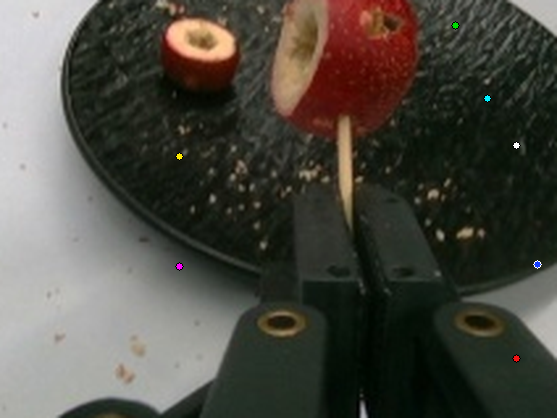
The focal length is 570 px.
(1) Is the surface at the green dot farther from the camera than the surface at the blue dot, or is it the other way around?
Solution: surface at the green dot
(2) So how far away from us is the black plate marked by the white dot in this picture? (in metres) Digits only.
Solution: 0.215
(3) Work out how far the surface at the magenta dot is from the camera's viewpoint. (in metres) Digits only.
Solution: 0.180
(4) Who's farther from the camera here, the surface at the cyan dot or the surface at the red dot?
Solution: surface at the cyan dot
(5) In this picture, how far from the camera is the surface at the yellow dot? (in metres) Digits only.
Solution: 0.190
